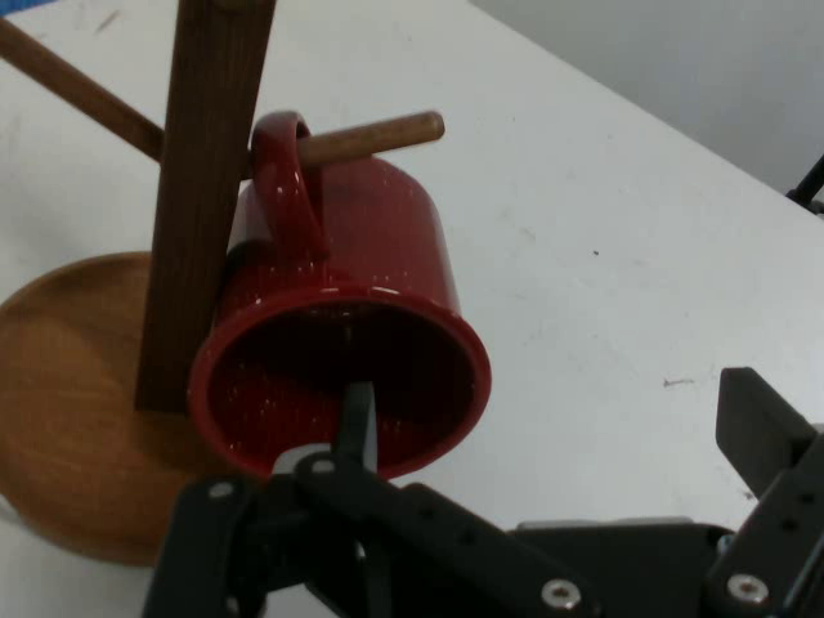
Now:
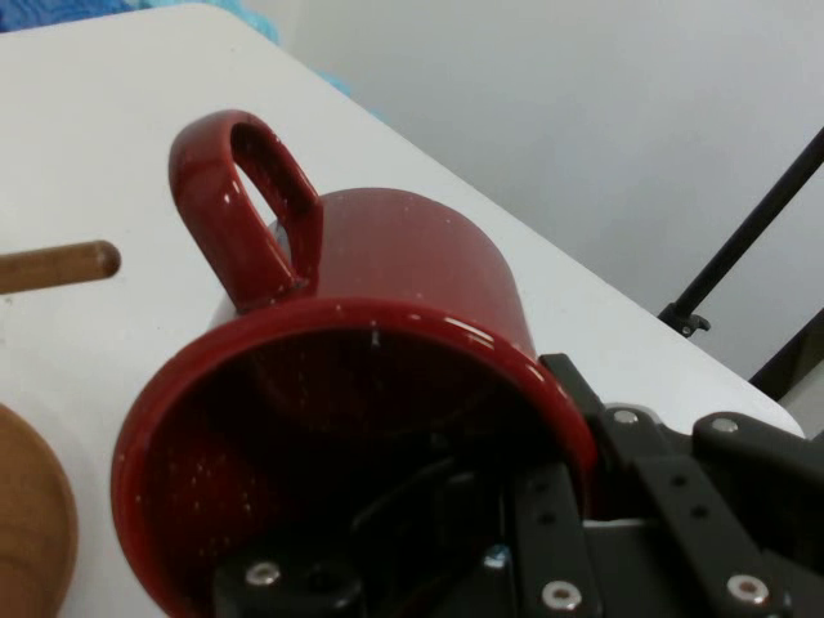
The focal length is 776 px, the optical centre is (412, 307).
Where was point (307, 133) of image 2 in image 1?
[443, 37]
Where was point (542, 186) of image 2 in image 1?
[647, 83]
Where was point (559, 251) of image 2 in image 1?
[689, 138]
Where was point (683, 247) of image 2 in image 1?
[794, 136]
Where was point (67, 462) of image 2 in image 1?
hidden
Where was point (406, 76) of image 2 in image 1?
out of view
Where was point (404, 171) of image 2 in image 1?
[536, 69]
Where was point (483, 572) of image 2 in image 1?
on the gripper
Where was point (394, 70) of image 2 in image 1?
out of view
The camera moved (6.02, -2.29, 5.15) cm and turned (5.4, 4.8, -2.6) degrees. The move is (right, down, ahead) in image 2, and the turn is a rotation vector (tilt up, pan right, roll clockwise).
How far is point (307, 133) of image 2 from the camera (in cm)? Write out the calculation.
Match in image 1: (443, 37)
Lens distortion: small
Without the rotation = (443, 37) rotated by (-5.4, -4.8, 2.6) degrees = (388, 117)
Parallax in x = 388 - 307 = 81 px
Pixels from centre = 388 - 412 = -24 px
Depth = (focal length * move right - pixels from centre * move ahead) / parallax = (776 * 6.02 - (-24) * 5.15) / 81 = (4671.52 - (-123.6)) / 81 = 4795.12 / 81 = 59.2 cm
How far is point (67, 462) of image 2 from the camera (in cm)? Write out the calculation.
Match in image 1: hidden, so can't triangulate
Estimated depth: about 32.5 cm
